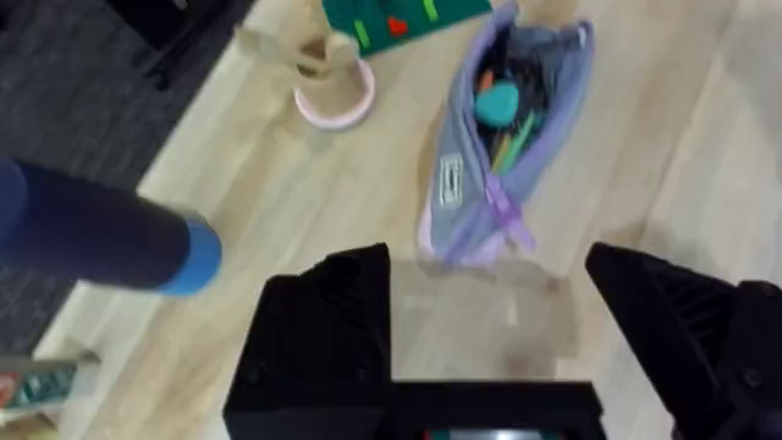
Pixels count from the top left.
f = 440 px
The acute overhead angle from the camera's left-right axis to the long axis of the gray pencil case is 72°.
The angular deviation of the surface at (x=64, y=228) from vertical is 6°.
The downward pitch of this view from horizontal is 75°.
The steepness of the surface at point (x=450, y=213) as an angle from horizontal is 56°.
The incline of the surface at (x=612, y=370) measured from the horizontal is 0°.
